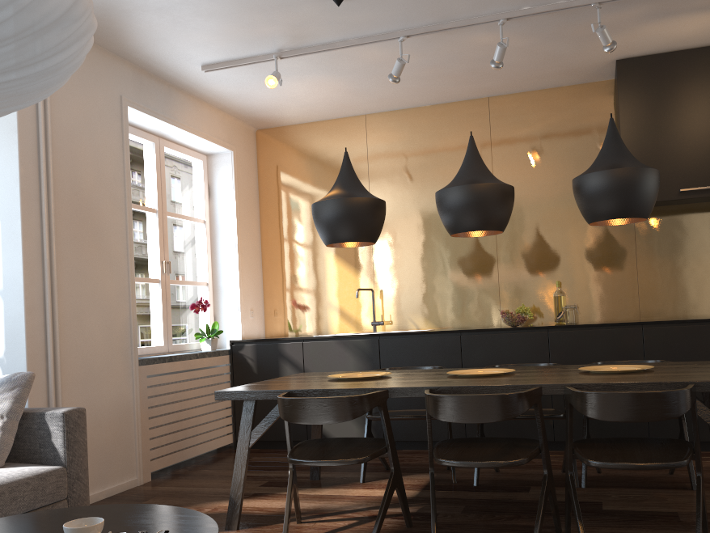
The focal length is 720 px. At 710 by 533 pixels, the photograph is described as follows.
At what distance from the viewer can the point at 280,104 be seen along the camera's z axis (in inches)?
234

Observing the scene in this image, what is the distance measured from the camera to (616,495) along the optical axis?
369 centimetres

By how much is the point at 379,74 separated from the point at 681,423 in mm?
3143

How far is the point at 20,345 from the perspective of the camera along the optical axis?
384 cm

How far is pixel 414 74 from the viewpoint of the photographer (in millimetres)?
5341

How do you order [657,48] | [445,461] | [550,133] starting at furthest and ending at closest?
[550,133]
[657,48]
[445,461]

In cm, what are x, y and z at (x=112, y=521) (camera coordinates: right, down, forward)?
(-67, 70, 195)

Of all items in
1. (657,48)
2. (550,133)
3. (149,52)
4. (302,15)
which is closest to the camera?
(302,15)

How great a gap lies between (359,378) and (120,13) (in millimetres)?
2451

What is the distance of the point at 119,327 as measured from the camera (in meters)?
4.57

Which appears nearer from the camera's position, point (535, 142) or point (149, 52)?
point (149, 52)

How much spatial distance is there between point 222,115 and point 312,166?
892mm

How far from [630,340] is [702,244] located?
44.6 inches

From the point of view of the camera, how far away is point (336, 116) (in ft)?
20.8

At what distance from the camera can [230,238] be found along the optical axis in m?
6.14

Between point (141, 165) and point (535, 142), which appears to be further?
point (141, 165)

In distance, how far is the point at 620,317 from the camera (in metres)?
5.52

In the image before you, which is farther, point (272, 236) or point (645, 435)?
point (272, 236)

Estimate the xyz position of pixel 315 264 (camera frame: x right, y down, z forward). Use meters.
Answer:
(-0.35, -0.01, 6.39)

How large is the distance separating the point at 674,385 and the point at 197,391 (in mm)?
3544

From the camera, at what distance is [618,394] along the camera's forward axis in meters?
2.66

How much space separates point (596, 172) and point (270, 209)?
371 centimetres

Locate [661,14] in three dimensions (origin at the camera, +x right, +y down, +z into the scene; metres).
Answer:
(1.90, -1.56, 4.45)
